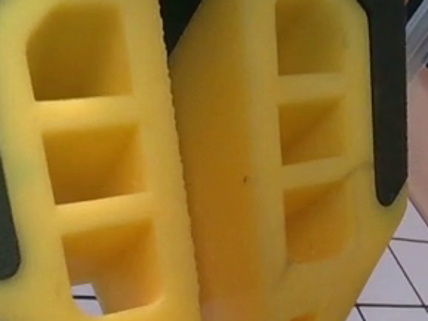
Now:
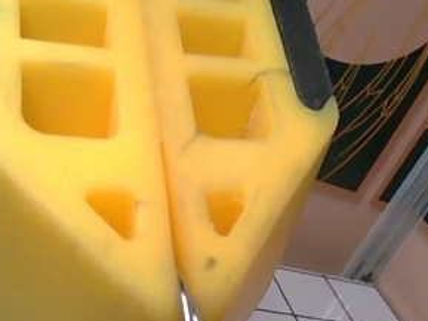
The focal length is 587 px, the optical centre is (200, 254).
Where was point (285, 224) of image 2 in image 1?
moved
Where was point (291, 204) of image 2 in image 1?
moved
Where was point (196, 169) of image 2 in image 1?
moved
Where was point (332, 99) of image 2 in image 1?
moved
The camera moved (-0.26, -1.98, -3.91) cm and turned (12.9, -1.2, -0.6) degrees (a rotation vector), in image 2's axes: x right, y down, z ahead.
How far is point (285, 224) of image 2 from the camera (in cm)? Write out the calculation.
Match in image 1: it moved, so can't triangulate
Depth by eye ≈ 7.1 cm
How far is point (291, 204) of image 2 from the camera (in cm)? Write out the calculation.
Match in image 1: it moved, so can't triangulate
Depth by eye ≈ 6.9 cm
